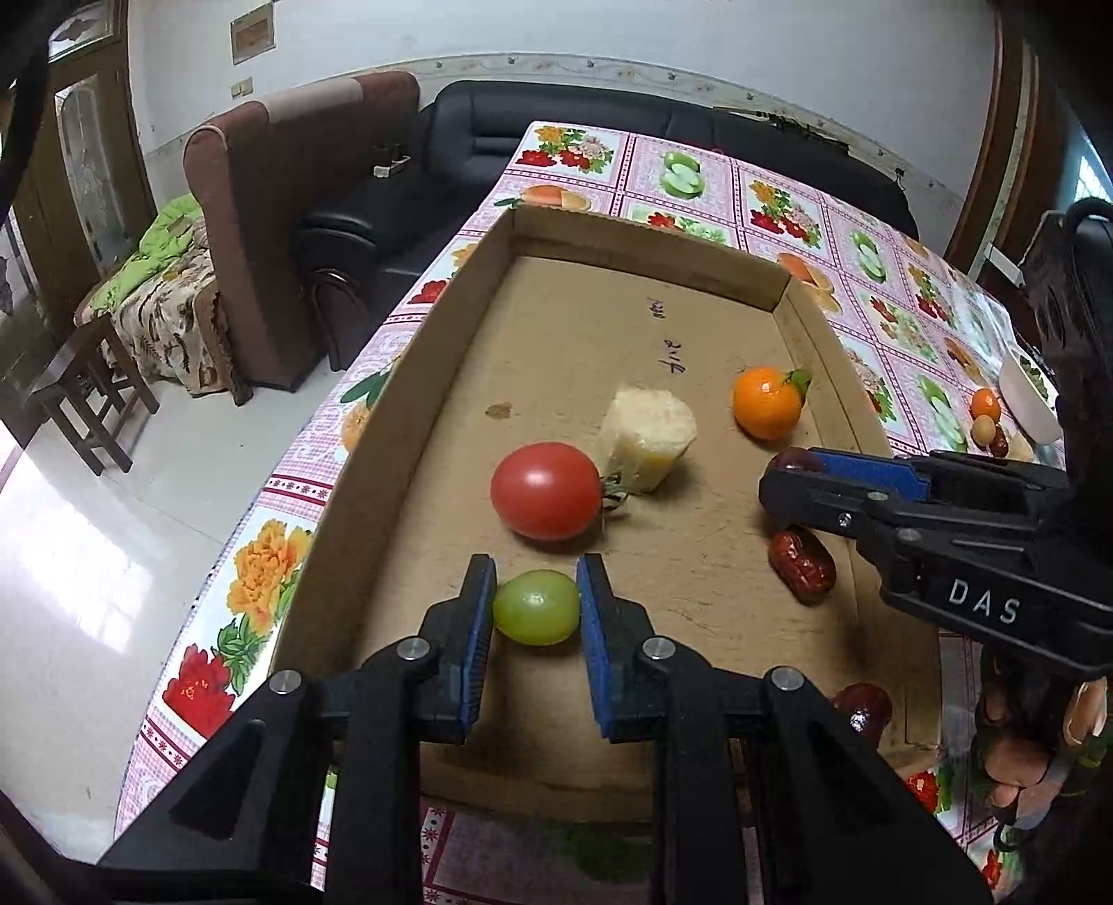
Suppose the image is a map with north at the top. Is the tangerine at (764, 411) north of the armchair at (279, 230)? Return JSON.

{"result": "no"}

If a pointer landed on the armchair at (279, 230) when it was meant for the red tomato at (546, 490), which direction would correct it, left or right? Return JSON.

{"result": "right"}

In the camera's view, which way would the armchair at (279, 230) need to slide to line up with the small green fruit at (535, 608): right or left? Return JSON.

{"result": "right"}

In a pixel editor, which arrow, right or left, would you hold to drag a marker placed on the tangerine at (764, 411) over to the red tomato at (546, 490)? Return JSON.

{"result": "left"}

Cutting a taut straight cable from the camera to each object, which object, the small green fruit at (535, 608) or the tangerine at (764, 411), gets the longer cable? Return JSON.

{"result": "the tangerine"}

